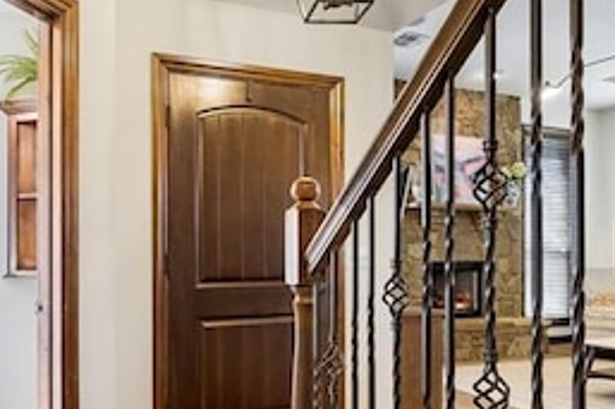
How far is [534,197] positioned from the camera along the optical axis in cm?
98

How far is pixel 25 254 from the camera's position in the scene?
10.8ft

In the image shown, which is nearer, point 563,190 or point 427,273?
point 427,273

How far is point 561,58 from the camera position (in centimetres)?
592

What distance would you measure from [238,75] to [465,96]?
4.19 m

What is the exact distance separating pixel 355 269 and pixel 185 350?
1.74 metres

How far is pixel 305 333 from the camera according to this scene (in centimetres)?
160

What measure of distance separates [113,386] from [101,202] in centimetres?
75

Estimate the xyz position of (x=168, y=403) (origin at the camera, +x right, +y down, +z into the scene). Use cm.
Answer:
(-65, 93, 303)

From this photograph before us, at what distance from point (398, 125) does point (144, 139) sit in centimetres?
200

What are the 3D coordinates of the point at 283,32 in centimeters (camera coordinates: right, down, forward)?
(-13, -86, 346)

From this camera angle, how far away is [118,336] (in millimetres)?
2939

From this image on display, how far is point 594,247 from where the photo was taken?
7.72 m

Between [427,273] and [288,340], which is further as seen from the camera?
[288,340]

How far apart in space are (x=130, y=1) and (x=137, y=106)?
480mm

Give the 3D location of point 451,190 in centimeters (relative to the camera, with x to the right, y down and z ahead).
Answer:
(25, -2, 118)

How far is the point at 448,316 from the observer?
1.13 m

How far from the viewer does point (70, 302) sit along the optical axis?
2327mm

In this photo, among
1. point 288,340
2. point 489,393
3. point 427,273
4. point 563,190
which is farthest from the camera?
point 563,190

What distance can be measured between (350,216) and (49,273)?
4.55 ft

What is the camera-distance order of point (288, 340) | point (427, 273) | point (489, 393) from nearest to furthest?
point (489, 393)
point (427, 273)
point (288, 340)

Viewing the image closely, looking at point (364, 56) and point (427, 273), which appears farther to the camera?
point (364, 56)

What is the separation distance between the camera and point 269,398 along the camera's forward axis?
3.28 m
